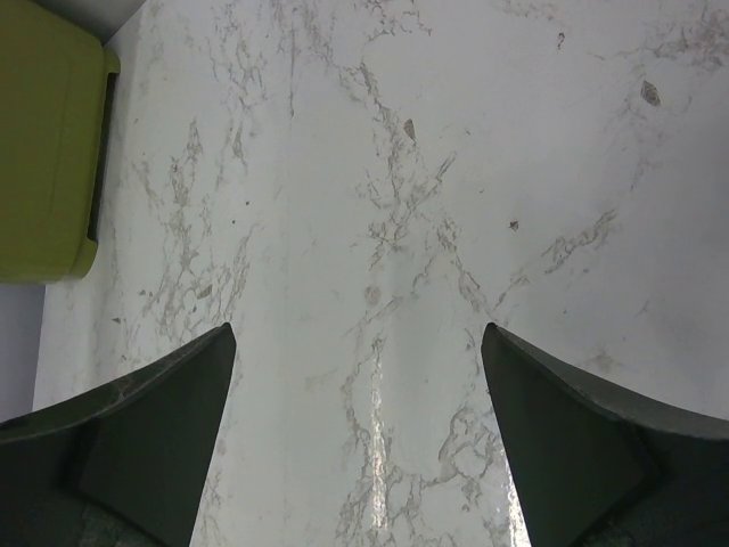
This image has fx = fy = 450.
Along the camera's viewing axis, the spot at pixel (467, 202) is 245 mm out.
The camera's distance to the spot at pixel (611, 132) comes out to 203 mm.
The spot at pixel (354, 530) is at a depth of 267 mm.
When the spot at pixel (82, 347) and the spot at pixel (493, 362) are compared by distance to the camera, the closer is the spot at pixel (493, 362).
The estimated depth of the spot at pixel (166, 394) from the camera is 99 mm.
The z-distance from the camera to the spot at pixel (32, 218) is 519 mm.
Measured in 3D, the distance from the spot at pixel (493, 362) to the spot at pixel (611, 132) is 134 mm.
